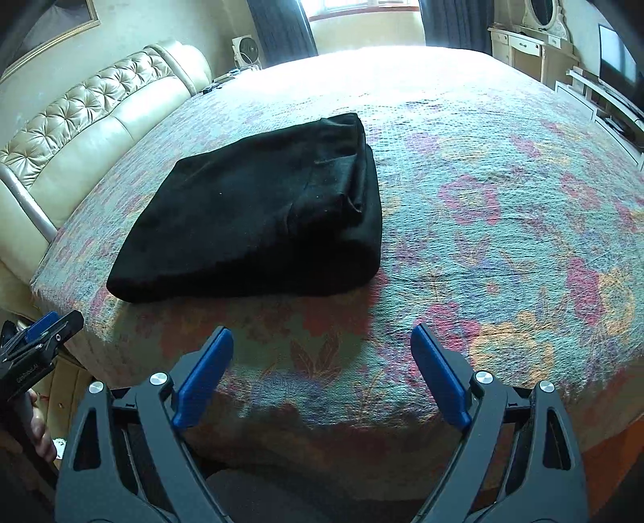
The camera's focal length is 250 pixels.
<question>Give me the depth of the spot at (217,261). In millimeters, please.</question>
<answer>173 mm</answer>
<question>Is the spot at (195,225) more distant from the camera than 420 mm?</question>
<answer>no</answer>
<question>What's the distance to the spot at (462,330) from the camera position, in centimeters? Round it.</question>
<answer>14 cm</answer>
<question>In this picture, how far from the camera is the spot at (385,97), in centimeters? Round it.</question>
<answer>44 cm</answer>
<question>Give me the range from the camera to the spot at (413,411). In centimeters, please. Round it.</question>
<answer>12 cm</answer>
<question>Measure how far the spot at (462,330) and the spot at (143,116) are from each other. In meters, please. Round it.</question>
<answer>1.55 m</answer>
